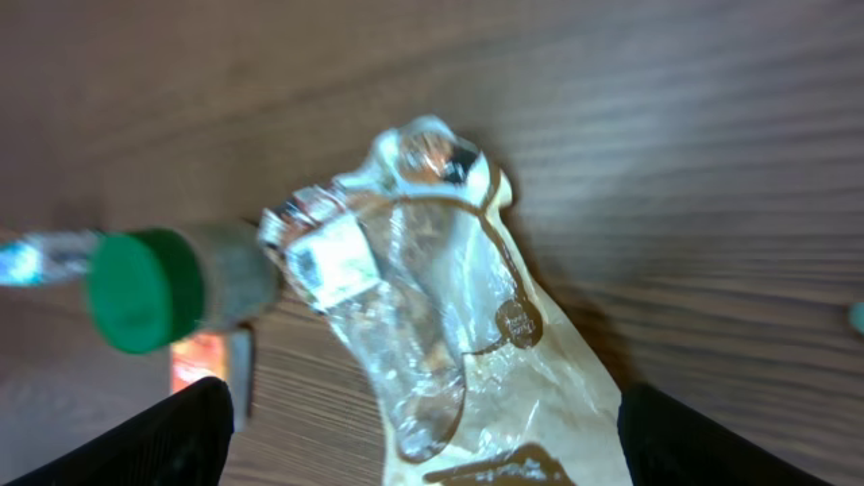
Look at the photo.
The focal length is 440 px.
### Could you tell me whether the green-lidded jar @ (x=181, y=278) would fit into a gap 100 mm wide? (yes/no)
yes

### Find the depth of the green-lidded jar @ (x=181, y=278). Give it in millimeters.
220 mm

